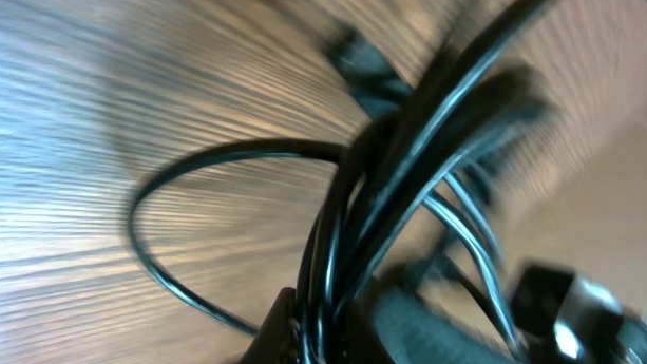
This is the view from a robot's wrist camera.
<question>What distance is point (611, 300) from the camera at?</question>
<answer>Approximately 0.164 m.</answer>
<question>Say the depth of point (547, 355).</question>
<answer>Approximately 0.167 m.</answer>
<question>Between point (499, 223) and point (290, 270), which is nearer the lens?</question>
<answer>Point (290, 270).</answer>
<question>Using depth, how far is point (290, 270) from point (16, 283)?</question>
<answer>Approximately 0.175 m.</answer>
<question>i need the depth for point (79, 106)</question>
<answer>Approximately 0.111 m.</answer>
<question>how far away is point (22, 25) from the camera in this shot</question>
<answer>Approximately 0.090 m.</answer>
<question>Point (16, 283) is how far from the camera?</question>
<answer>Approximately 0.144 m.</answer>
